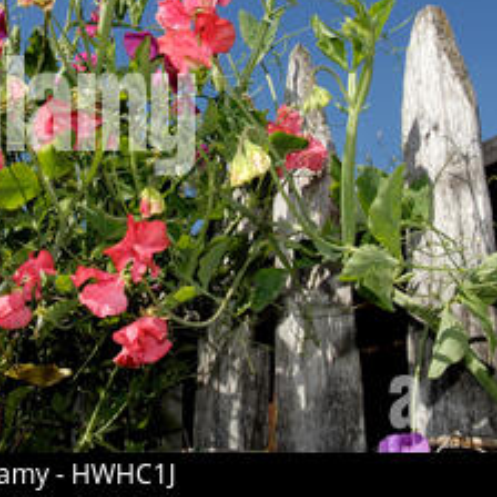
1. Looking at this picture, how long is the green leaf at <389, 214>?
about 65 millimetres
2. Looking at the picture, what's the actual width of the grey wooden plank at <451, 216>?
about 67 millimetres
3. what depth is the grey wooden plank at <451, 216> at
about 996 millimetres
4. distance from camera to the green leaf at <389, 214>?
about 906 millimetres
